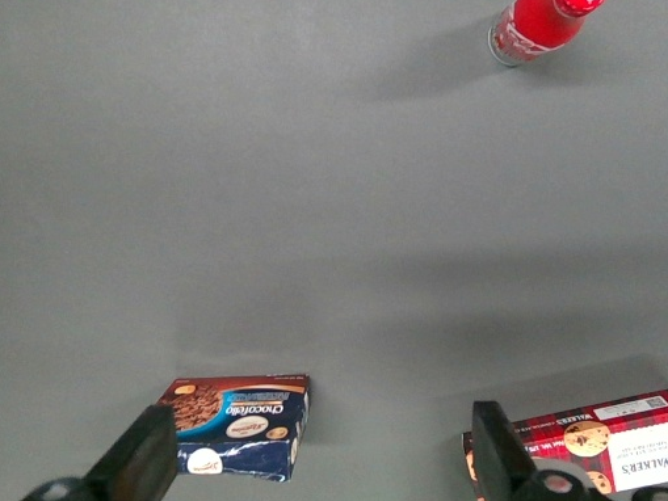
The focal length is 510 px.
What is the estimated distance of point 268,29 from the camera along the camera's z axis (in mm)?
426

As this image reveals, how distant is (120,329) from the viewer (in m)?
0.50

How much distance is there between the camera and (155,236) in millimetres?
475

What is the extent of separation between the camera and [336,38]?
42.6 cm

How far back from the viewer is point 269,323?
1.610 feet

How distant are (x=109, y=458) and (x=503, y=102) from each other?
1.366ft

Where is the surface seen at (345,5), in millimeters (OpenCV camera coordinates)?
(10, -205, 421)

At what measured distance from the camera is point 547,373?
1.624 feet

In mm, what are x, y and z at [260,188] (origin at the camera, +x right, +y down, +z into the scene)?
(-65, -56, 456)

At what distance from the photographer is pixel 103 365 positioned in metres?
0.51

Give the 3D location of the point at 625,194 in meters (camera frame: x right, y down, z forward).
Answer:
(0.267, -0.051, 0.451)

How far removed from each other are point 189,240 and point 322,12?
0.761 feet

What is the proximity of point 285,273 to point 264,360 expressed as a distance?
0.09 meters

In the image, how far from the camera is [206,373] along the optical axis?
509 mm

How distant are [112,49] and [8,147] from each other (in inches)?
5.23

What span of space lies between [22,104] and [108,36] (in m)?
0.10

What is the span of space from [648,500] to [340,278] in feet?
1.26

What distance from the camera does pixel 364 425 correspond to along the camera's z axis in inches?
20.24
